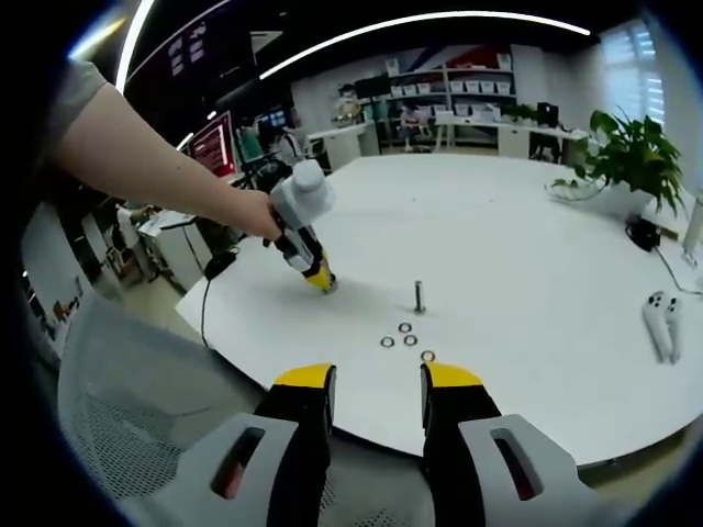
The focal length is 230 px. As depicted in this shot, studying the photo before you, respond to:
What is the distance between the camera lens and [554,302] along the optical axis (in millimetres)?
281

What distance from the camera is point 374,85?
10.109 feet

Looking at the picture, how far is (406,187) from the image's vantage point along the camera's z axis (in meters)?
0.743

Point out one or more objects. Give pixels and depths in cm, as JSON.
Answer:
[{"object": "stud", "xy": [419, 296], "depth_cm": 31.3}, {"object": "washers", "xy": [408, 338], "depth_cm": 30.4}]

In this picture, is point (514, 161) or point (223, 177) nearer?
point (223, 177)

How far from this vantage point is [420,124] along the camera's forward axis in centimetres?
381.7

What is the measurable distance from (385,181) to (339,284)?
1.770 ft

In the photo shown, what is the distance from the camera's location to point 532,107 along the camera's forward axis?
2033 mm

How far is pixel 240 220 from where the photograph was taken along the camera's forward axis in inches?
10.32

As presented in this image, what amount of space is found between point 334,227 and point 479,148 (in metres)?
4.554

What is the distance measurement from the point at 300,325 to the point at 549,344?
0.380 meters

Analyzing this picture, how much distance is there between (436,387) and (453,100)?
18.096ft

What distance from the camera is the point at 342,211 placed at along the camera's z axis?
2.223 feet

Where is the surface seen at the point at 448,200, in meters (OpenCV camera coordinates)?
(0.221, -0.176, 0.612)

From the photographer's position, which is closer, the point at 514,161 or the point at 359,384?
the point at 359,384

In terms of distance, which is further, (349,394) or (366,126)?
(366,126)

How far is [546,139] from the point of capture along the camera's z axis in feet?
8.116

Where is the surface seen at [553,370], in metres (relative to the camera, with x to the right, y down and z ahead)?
(0.234, 0.137, 0.204)
